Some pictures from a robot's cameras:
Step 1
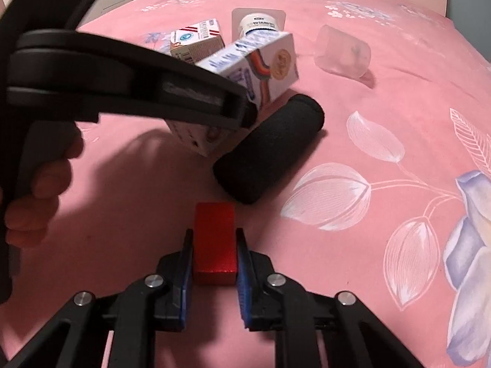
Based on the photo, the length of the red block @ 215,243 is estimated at 4.2 cm.
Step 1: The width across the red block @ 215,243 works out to 2.0 cm.
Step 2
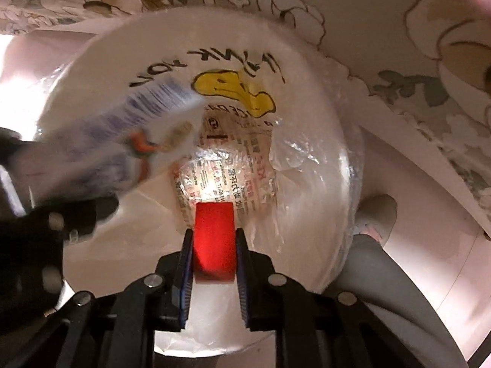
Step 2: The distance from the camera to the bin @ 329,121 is 10.9 cm.
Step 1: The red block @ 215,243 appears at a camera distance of 10.4 cm.
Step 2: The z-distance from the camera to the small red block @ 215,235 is 11.0 cm.
